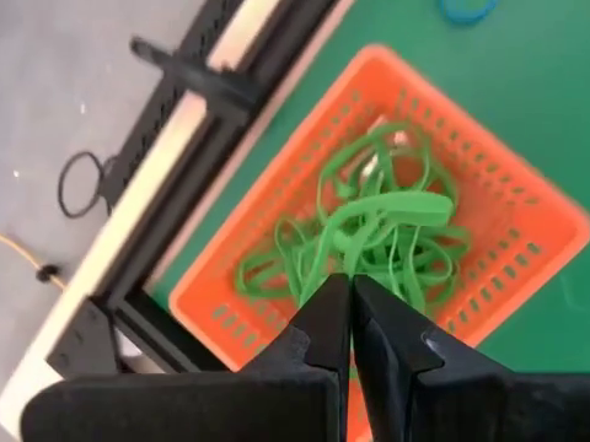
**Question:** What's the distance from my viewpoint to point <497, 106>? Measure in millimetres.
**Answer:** about 196 millimetres

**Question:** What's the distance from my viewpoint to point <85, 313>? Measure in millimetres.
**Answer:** about 260 millimetres

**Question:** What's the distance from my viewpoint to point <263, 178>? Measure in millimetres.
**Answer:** about 176 millimetres

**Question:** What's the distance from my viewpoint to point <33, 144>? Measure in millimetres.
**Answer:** about 1214 millimetres

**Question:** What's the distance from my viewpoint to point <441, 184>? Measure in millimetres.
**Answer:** about 200 millimetres

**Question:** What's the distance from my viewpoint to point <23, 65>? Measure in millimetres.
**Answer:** about 1176 millimetres

